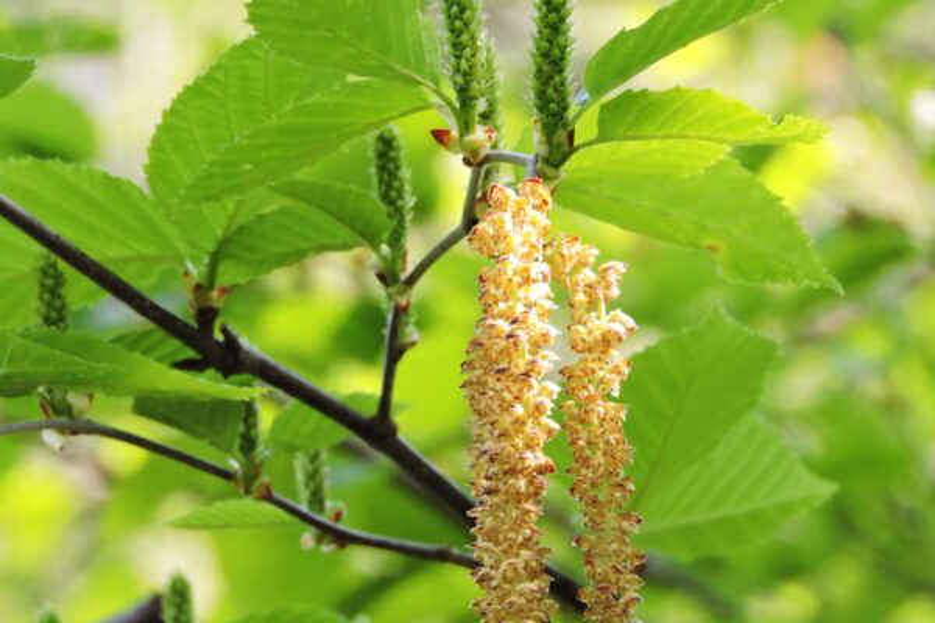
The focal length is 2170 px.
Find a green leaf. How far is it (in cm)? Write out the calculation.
Position in the image: (706, 218)
Edge pixels: (569, 178), (837, 284)
Apparent size = √((837 - 569)² + (284 - 178)²) = 288 px
True size ≈ 4.5 cm
Depth = focal length · true size / apparent size = 2170 · 4.5 / 288 = 33.9 cm
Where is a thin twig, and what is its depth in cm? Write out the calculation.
Position in the image: (390, 362)
Edge pixels: (384, 425), (395, 298)
Apparent size = √((395 - 384)² + (425 - 298)²) = 127 px
True size ≈ 2.1 cm
Depth = focal length · true size / apparent size = 2170 · 2.1 / 127 = 35.9 cm
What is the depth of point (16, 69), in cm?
30.9
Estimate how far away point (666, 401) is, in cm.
39.6
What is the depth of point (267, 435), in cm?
38.8
